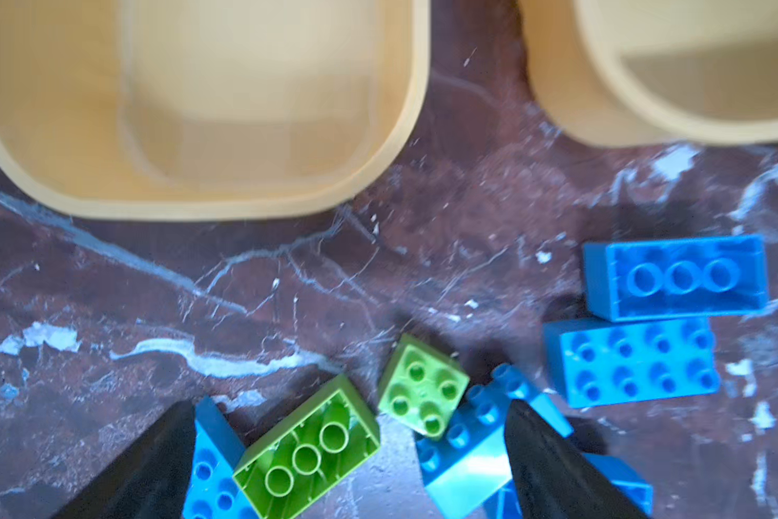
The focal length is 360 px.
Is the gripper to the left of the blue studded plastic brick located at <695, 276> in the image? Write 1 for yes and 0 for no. 1
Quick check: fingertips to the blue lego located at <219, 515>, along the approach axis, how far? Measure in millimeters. Moving straight along its axis, the tool tip reaches the level of the blue lego located at <219, 515> after 30 millimeters.
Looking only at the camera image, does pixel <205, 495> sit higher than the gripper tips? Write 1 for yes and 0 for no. 0.
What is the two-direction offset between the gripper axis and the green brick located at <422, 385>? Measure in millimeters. To line the gripper up with the green brick located at <422, 385> in its own frame, it should move 35 millimeters to the right and 49 millimeters down.
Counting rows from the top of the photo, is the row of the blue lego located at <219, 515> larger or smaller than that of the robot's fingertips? The row number is larger for the blue lego located at <219, 515>.
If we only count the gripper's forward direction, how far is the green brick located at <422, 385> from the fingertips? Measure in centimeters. The forward distance from the fingertips along the tool axis to the green brick located at <422, 385> is 5.2 centimeters.
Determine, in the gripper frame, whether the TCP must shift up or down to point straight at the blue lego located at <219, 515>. For pointing at the blue lego located at <219, 515>, the required vertical shift in the gripper's own frame is down.
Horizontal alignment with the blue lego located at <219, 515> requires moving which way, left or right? Aligning the TCP with the blue lego located at <219, 515> requires a shift to the left.
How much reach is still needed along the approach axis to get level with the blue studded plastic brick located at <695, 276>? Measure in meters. The remaining forward travel before the fingers are even with the blue studded plastic brick located at <695, 276> is 0.064 meters.
